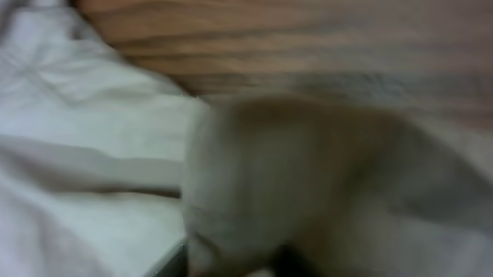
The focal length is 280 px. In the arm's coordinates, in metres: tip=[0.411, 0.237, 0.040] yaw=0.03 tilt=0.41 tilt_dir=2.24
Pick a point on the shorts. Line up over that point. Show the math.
Shorts: at (254, 170)
Going straight down, the gripper lands at: (234, 253)
Offset right in the picture ≈ 0.002 m
Offset up in the picture ≈ 0.025 m
Picture right, in the arm's axes = (cos(yaw), sin(yaw)) = (cos(0.03), sin(0.03)) = (1.000, 0.030)
Picture up, in the arm's axes = (-sin(yaw), cos(yaw)) = (-0.030, 1.000)
Move = offset right × picture right + offset up × picture up = 0.002 × (1.000, 0.030) + 0.025 × (-0.030, 1.000) = (0.001, 0.025) m
Target = tip + move = (0.411, 0.237) + (0.001, 0.025) = (0.412, 0.262) m
Distance to move = √(0.001² + 0.025²) = 0.025 m
Lined up already (within 0.02 m)? 0.025 ≥ 0.02, so no
